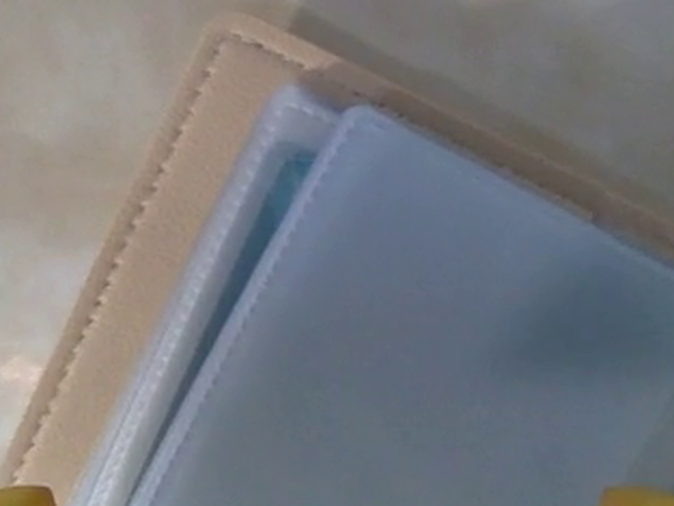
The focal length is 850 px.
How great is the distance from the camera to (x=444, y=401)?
0.111m

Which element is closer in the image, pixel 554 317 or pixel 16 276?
pixel 554 317

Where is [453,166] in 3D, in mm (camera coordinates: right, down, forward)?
(15, -11, 108)

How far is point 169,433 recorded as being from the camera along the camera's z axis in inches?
4.57

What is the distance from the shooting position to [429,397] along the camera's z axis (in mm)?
112

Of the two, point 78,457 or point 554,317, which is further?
point 78,457

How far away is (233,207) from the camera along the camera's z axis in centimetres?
11.4

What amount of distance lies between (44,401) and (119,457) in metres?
0.017

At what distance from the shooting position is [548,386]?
110 millimetres

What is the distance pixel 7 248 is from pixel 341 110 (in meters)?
0.056

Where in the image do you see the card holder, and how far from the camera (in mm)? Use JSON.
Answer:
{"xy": [431, 418], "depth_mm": 112}

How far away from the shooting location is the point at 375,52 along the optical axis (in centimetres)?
11.9

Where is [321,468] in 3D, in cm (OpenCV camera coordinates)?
(-0.2, 2.8, 11.2)

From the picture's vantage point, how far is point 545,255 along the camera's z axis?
108 millimetres

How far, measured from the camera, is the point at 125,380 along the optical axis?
129 millimetres

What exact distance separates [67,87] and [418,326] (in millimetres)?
64
